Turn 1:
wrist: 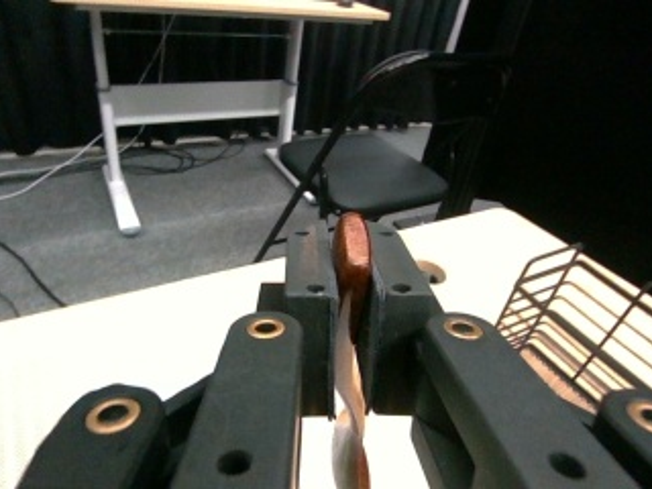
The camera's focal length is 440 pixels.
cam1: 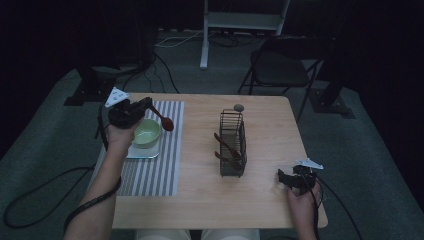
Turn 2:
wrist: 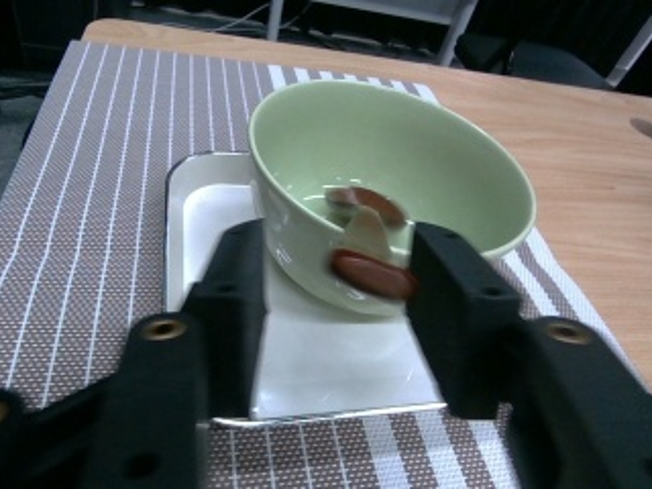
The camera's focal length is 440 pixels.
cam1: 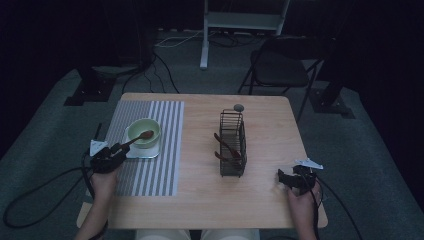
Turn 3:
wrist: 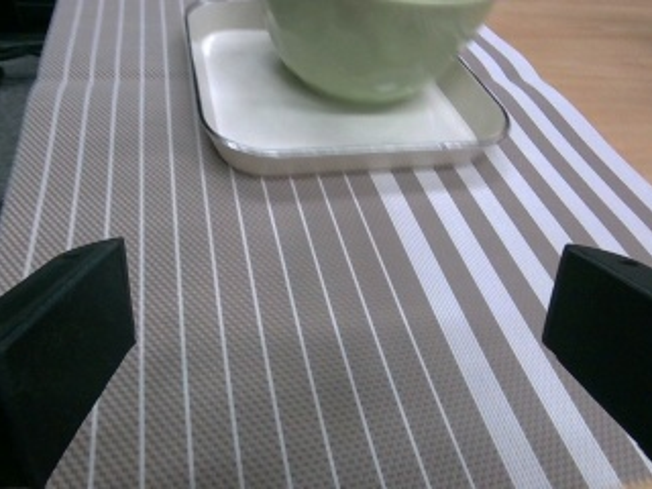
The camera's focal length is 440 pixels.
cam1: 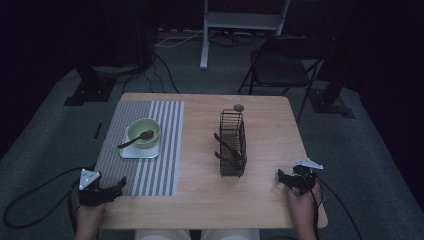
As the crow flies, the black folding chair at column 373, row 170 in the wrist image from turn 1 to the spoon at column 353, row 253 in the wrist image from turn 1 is 44 inches.
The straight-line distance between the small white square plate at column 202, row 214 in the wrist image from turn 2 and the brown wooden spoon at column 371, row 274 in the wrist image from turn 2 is 6 inches.
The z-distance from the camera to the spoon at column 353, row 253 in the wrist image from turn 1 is 4 inches.
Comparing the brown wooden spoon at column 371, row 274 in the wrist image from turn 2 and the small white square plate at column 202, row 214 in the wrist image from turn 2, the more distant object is the small white square plate.
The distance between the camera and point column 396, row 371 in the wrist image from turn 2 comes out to 8 inches.
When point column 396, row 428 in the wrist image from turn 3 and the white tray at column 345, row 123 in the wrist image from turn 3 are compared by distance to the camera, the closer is point column 396, row 428 in the wrist image from turn 3.
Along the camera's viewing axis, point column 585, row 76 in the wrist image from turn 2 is 43 inches out.
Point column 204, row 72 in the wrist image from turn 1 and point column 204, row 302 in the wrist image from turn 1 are 67 inches apart.
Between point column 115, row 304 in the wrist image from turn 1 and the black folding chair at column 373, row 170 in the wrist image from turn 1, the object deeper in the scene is the black folding chair at column 373, row 170 in the wrist image from turn 1.
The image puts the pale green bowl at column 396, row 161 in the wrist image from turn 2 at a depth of 10 inches.
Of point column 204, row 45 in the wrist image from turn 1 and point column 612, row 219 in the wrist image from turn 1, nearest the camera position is point column 612, row 219 in the wrist image from turn 1.
